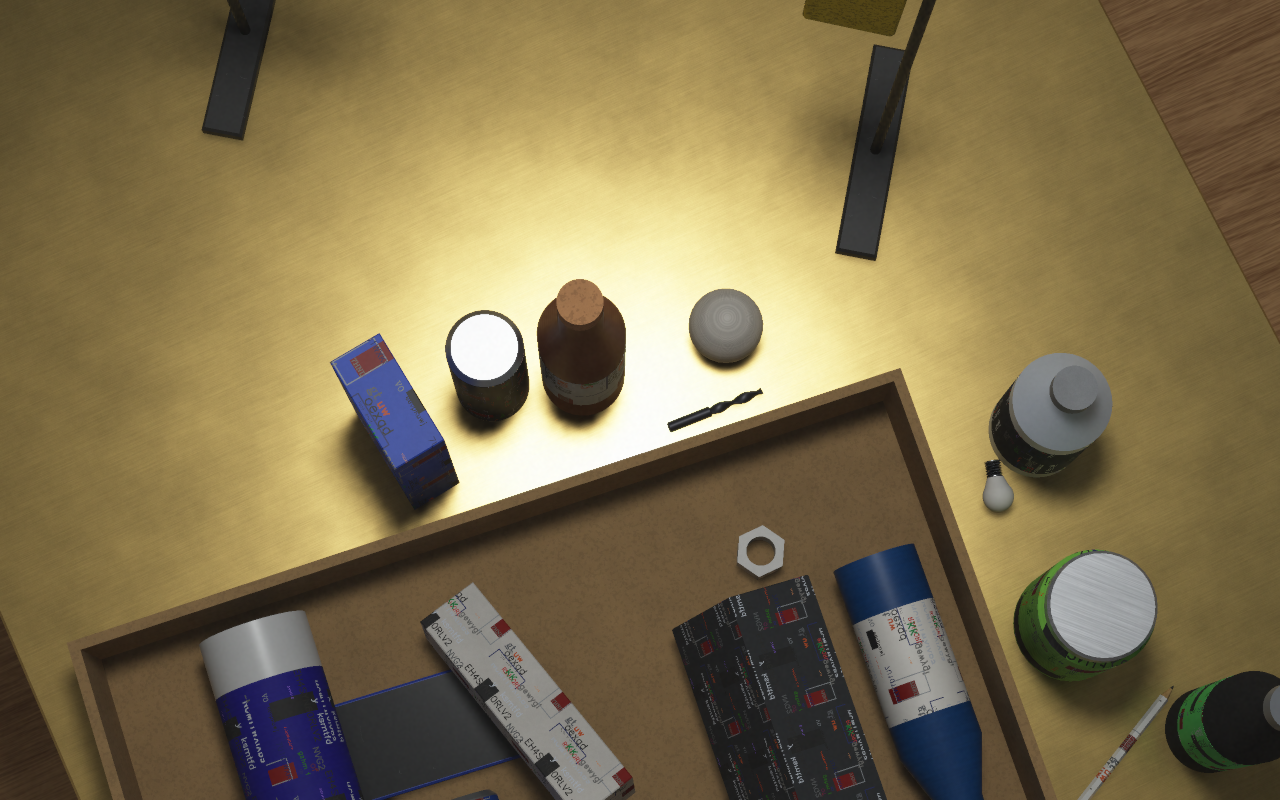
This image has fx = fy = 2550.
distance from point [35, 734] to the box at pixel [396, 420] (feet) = 3.2
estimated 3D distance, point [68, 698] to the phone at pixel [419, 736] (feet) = 0.8
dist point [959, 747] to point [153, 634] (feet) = 1.8
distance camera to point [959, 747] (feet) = 5.7
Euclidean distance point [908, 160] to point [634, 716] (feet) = 1.5
